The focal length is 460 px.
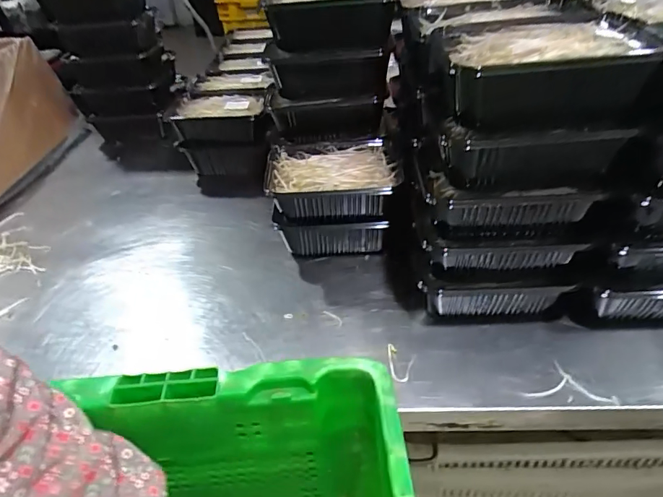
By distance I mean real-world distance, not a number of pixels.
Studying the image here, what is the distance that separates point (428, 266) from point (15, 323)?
521 millimetres

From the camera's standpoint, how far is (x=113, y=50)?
33.77 inches

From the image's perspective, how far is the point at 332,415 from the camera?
0.438 metres

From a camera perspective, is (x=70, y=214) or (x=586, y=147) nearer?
(x=586, y=147)

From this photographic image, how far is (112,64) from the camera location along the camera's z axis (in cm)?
88.6

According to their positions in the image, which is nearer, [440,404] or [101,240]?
[440,404]

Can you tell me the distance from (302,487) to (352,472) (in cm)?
5.6

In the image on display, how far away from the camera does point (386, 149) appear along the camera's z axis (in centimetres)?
65.1

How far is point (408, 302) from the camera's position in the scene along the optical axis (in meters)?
0.584

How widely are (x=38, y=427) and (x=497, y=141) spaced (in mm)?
434

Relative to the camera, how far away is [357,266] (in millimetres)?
652

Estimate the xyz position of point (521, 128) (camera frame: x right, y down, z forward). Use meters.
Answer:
(0.172, -0.109, 0.418)

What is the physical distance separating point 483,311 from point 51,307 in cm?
55.6

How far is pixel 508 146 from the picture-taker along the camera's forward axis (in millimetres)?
406

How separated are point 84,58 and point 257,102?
1.197 feet

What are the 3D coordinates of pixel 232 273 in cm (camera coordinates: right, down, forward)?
(-14.0, 3.5, 65.2)

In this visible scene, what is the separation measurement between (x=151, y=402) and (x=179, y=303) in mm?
224

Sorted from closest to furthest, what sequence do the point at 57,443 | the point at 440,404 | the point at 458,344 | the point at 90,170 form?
1. the point at 57,443
2. the point at 440,404
3. the point at 458,344
4. the point at 90,170

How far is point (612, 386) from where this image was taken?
0.477m

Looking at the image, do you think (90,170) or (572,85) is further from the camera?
(90,170)

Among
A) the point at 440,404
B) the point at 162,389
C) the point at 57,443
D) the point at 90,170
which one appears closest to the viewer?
the point at 57,443

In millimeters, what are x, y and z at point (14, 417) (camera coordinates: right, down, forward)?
(-235, 125, 342)

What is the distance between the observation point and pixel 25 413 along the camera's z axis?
34.7 cm
